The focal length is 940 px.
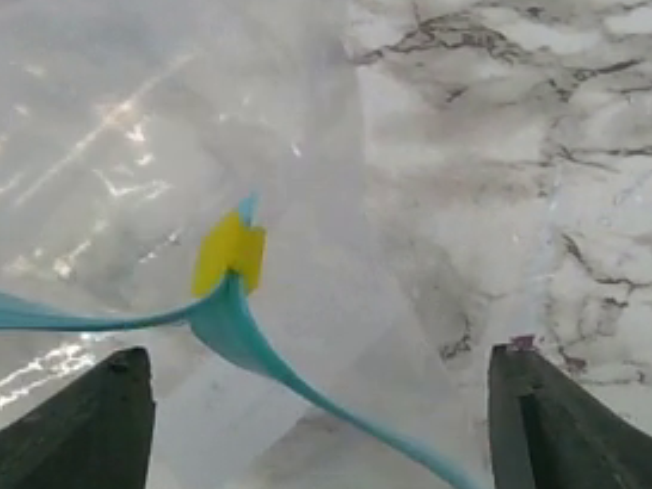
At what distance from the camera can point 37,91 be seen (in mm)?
363

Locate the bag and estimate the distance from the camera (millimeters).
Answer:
[70,130], 357 millimeters

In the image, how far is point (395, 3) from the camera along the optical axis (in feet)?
1.04

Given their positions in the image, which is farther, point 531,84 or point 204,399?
point 204,399

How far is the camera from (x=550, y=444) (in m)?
0.10

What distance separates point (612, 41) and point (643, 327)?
0.297 ft

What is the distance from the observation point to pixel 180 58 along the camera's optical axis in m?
0.34

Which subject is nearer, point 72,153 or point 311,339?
point 311,339

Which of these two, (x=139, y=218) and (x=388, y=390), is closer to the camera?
(x=388, y=390)

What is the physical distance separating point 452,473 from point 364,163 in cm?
10.6

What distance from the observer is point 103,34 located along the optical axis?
354 millimetres

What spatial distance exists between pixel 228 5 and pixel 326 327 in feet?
0.40

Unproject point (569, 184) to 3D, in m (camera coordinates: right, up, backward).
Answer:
(0.077, 0.019, -0.295)

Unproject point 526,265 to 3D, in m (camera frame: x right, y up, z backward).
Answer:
(0.064, -0.007, -0.298)

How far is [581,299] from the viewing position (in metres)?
0.29

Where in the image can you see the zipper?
(409, 447)

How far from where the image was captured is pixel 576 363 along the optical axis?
0.955 feet

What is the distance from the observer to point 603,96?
29.3 centimetres

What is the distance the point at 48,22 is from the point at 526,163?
191 mm
